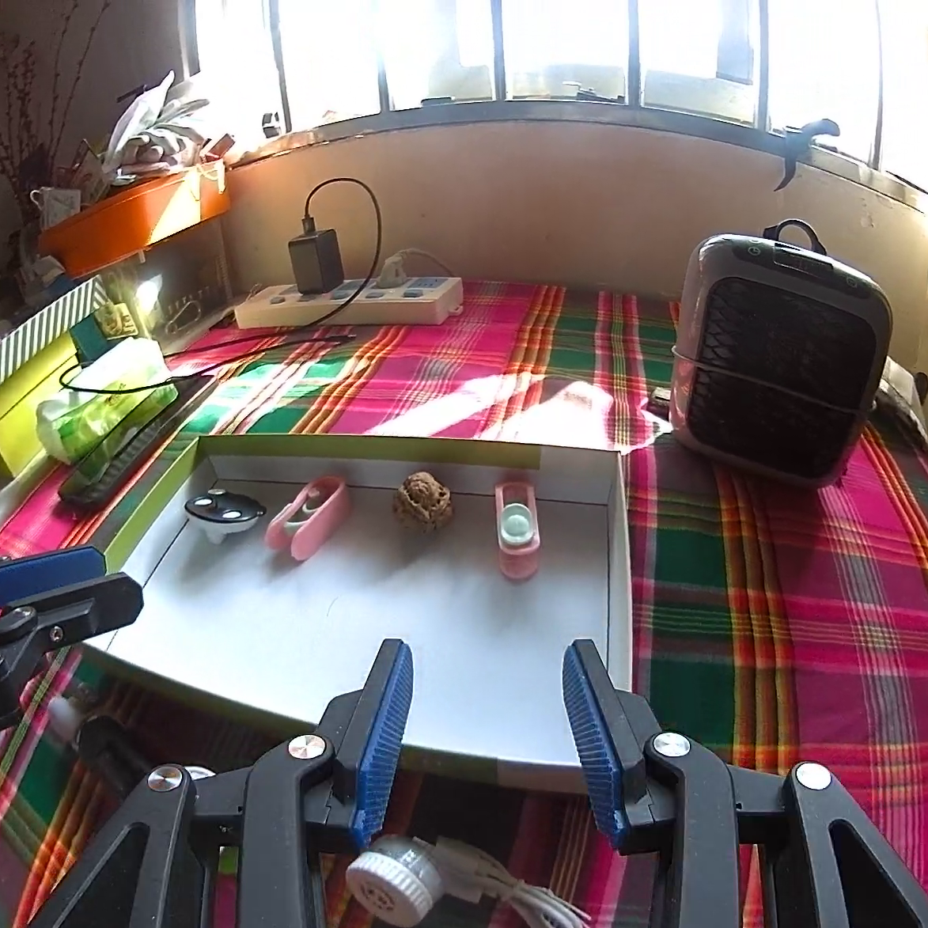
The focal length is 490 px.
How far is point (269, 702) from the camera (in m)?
0.18
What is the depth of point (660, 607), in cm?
20.2
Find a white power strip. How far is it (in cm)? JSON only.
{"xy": [422, 301], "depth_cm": 40.6}
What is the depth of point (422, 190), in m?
0.45
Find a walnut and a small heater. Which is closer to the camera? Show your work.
Walnut: at (422, 501), depth ~ 21.6 cm
Small heater: at (783, 341), depth ~ 19.4 cm
Comparison: 19.4 < 21.6
Closer to the camera: small heater
